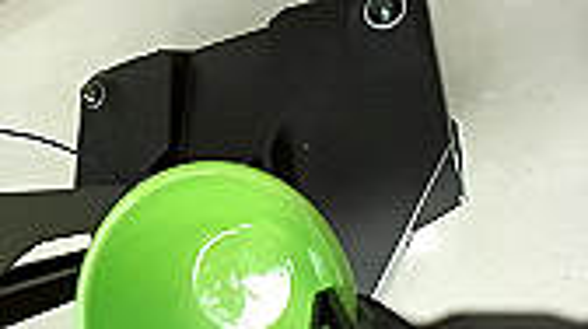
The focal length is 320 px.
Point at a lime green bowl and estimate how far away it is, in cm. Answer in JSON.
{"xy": [215, 253], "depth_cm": 17.9}
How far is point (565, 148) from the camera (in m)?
0.59
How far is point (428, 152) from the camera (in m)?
0.39
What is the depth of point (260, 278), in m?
0.17
